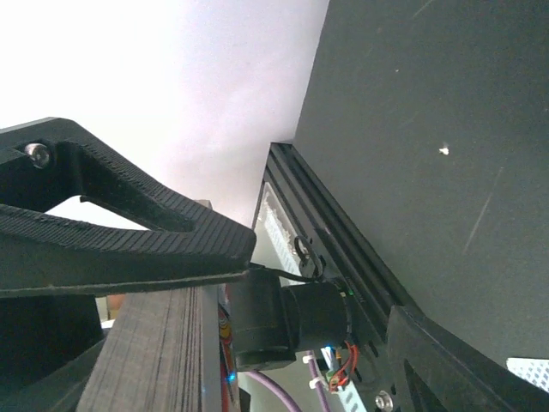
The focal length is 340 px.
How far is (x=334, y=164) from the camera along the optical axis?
0.379 m

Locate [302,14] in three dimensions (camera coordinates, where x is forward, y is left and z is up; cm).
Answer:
(45.7, -4.3, 26.5)

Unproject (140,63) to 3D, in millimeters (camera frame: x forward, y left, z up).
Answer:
(437, 171, 188)

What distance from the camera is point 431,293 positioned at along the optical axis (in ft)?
0.812

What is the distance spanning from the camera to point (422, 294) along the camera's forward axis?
25.6cm

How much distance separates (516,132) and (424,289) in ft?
0.412

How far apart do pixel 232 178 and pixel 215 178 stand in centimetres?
2.9

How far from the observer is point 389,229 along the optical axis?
29.2 centimetres

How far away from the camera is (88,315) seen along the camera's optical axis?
5.40 inches

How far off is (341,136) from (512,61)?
0.185m

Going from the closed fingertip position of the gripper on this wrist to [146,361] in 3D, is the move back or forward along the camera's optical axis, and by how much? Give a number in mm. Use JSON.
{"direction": "back", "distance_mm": 38}

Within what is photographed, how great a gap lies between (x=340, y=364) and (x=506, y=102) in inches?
10.82

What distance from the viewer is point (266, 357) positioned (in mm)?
269

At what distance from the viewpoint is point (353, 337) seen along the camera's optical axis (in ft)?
1.031

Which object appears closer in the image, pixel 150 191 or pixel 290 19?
pixel 150 191

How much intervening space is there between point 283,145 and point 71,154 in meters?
0.465

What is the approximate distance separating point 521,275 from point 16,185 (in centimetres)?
23.3

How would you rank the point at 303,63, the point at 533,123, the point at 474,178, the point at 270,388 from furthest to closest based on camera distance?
the point at 303,63 > the point at 270,388 > the point at 474,178 > the point at 533,123

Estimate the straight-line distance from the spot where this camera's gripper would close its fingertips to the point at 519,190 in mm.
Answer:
172

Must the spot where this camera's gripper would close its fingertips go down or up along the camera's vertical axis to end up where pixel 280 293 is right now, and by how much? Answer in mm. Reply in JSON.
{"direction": "down", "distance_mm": 44}

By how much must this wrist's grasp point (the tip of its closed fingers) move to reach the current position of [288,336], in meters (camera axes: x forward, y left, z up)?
(0.188, -0.012, -0.076)

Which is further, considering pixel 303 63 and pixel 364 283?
pixel 303 63

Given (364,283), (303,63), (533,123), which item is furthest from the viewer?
(303,63)

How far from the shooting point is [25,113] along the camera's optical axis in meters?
0.434

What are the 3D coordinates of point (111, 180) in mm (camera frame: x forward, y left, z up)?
(94, 45, 7)

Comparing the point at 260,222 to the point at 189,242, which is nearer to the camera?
the point at 189,242

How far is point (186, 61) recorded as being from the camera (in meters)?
0.452
